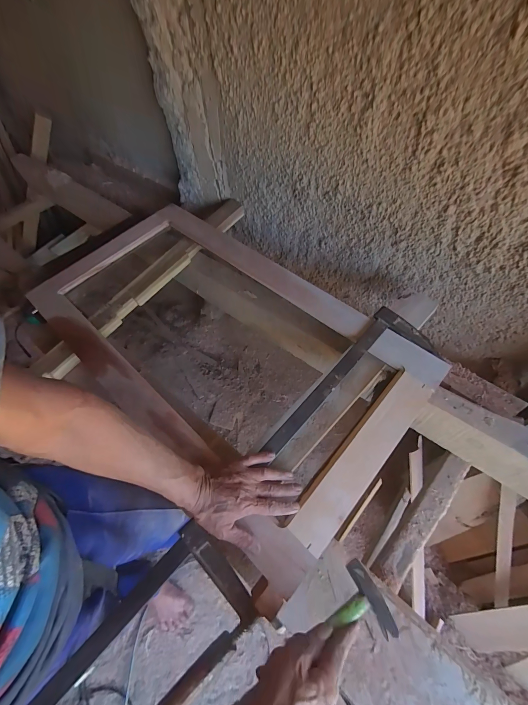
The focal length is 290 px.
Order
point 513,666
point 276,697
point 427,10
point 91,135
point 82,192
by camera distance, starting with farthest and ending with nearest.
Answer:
point 91,135
point 82,192
point 513,666
point 427,10
point 276,697

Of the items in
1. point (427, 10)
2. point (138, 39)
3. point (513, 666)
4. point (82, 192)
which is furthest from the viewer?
point (82, 192)

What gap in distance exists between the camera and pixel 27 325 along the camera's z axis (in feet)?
2.48

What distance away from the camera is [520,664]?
780 millimetres

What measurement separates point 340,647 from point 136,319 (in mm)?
1524

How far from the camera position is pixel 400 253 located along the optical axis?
2.314ft

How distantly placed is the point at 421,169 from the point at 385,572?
2.525ft

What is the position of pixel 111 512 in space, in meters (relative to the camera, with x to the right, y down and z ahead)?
(-0.261, 0.273, 0.488)

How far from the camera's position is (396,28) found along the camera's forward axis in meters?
0.44

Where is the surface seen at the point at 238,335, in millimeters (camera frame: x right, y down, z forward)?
(-129, -84, 1442)

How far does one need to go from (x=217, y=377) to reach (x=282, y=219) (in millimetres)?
759

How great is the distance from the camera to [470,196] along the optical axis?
0.54 m

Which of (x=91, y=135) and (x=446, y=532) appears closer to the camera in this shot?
(x=446, y=532)

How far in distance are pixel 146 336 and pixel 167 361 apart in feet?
0.80

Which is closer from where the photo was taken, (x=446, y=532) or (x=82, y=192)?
(x=446, y=532)

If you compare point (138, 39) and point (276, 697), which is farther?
point (138, 39)

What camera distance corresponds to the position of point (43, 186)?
1.18 m

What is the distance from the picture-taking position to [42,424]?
0.941 feet

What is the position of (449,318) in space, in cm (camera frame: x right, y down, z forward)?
(48.2, -9.0, 74.3)

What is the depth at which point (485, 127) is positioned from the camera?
461 millimetres

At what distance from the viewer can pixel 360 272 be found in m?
0.82

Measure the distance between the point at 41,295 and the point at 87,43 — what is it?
0.87 meters

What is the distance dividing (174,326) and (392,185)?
1.20m
